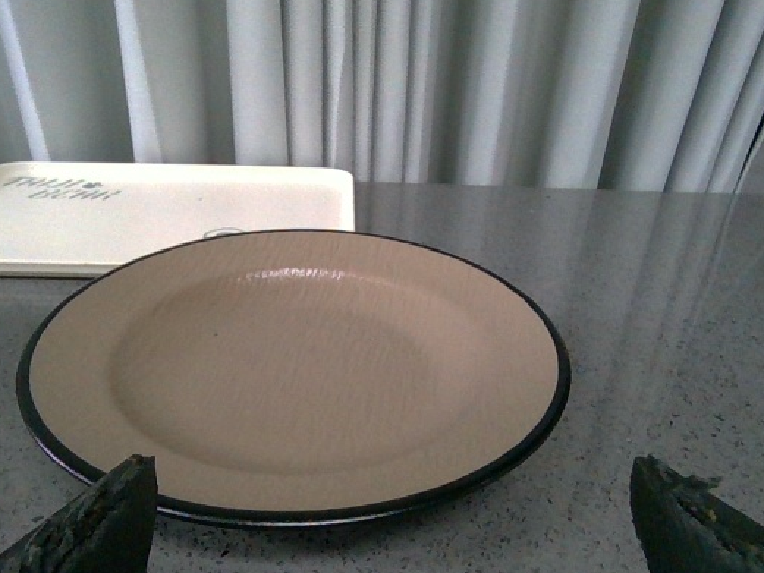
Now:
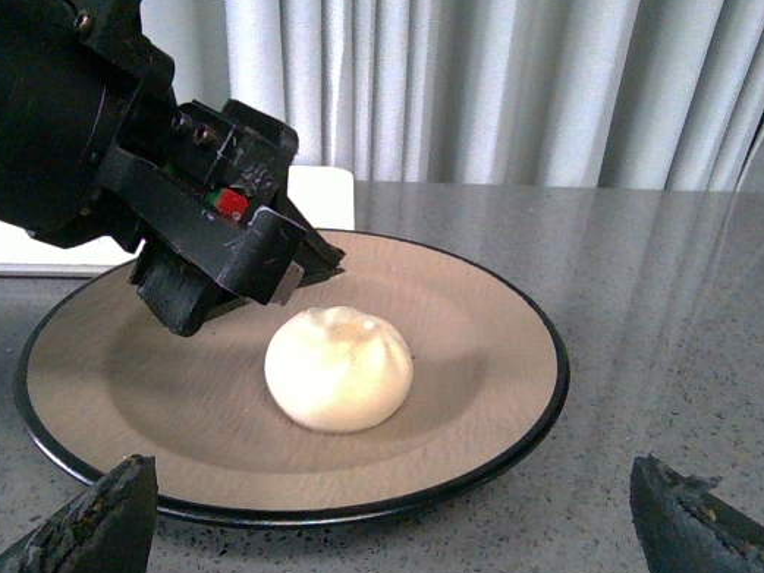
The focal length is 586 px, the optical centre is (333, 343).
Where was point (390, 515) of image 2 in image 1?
[392, 516]
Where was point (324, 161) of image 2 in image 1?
[324, 162]
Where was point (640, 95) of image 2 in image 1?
[640, 97]
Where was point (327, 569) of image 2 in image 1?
[329, 570]
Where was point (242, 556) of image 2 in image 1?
[244, 556]
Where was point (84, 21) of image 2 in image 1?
moved
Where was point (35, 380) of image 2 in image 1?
[38, 380]
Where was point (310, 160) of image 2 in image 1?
[310, 161]
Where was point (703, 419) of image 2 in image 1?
[703, 421]
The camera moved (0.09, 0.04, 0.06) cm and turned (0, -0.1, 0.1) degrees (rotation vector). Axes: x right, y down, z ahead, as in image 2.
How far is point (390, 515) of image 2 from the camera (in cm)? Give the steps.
Match in image 1: (392, 516)
Lens distortion: small
Without the rotation = (392, 516) rotated by (0, 0.1, -0.1) degrees = (393, 516)
Parallax in x = 393 - 390 = 3 px, too small to triangulate
Estimated depth ~ 16.1 cm
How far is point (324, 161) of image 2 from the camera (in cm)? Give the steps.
Match in image 1: (324, 162)
Lens distortion: small
Without the rotation = (324, 162) rotated by (0, 0.1, -0.1) degrees = (325, 162)
Parallax in x = 325 - 324 = 1 px, too small to triangulate
Estimated depth ~ 63.2 cm
